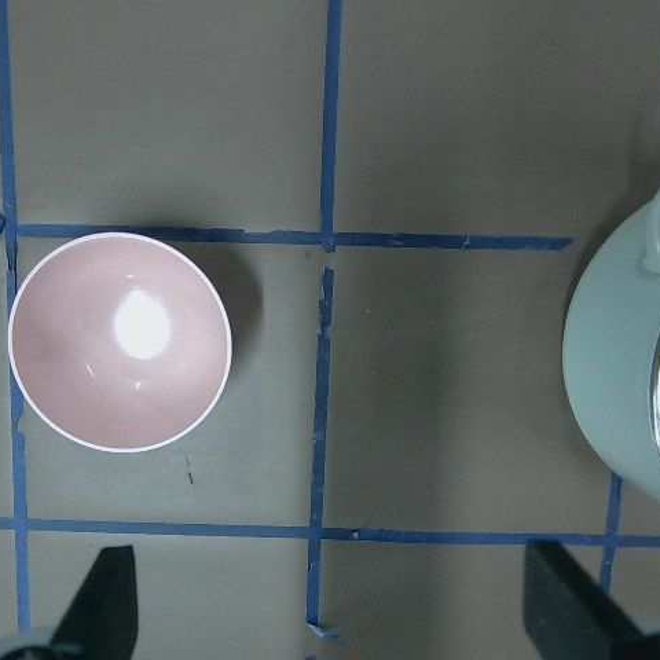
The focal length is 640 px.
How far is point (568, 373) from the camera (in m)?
0.47
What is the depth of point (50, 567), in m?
0.52
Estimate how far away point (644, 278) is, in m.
0.39
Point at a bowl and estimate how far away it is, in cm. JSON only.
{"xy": [121, 340], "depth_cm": 48.6}
